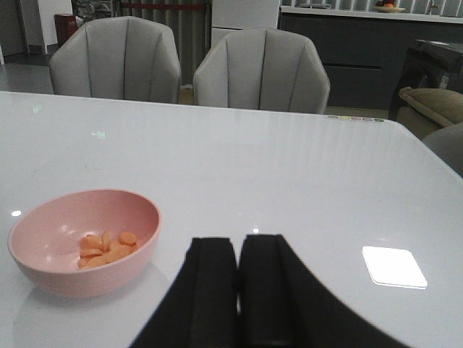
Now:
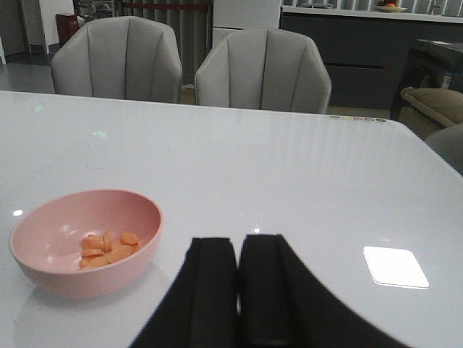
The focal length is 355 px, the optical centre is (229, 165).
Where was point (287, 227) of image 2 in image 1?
[286, 226]
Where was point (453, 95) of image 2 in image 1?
[451, 95]
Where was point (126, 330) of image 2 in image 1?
[125, 330]
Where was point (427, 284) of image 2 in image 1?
[425, 284]
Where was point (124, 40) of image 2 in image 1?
[122, 41]
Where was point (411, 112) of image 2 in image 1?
[410, 112]
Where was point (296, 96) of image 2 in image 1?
[294, 96]
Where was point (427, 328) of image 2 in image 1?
[425, 327]
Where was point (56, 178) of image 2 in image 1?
[55, 178]
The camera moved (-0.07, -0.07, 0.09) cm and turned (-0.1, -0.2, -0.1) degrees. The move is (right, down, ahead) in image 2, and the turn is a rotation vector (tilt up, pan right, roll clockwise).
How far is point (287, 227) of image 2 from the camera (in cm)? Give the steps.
Same point in image 1: (286, 226)
Lens distortion: small
With the camera's turn undone = (286, 226) rotated by (0.1, 0.2, 0.1) degrees = (287, 225)
Disparity in y = 225 − 227 = -2 px, too small to triangulate
Depth ≈ 45.4 cm
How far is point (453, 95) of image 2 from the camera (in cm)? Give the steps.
Same point in image 1: (451, 95)
Lens distortion: small
With the camera's turn undone = (451, 95) rotated by (0.1, 0.2, 0.1) degrees = (453, 95)
Disparity in x = 453 − 453 = 0 px, too small to triangulate
Depth ≈ 141.3 cm
